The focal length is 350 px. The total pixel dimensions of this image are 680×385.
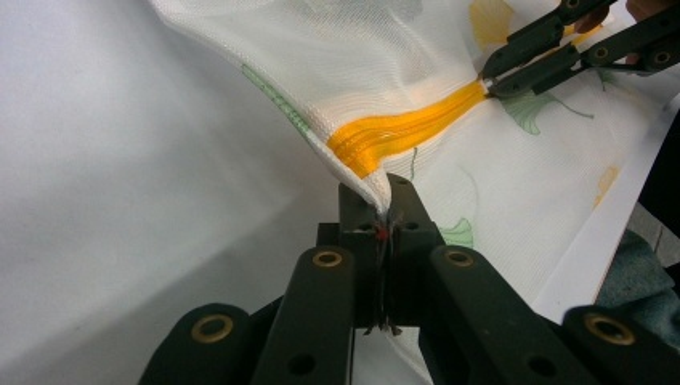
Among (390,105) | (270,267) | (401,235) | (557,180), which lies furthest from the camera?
(557,180)

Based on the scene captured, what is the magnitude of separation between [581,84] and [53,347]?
329 millimetres

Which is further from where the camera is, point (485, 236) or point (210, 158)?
point (485, 236)

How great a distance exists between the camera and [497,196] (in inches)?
7.22

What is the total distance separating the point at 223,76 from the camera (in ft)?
0.375

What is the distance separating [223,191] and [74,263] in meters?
0.044

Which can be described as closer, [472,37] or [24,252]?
[24,252]

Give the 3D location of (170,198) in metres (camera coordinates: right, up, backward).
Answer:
(-0.052, -0.002, -0.106)

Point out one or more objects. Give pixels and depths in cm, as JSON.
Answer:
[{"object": "orange strip", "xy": [401, 127], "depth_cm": 16.1}]

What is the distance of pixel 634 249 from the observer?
0.373 metres

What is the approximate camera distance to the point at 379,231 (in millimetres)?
85

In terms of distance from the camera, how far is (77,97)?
106mm

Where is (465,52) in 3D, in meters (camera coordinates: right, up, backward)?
(0.077, 0.087, -0.213)

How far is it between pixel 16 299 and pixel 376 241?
0.088 meters

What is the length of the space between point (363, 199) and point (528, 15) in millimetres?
244

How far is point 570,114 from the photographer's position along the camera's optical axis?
0.243m

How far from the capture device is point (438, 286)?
67mm

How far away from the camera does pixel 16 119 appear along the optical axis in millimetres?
97
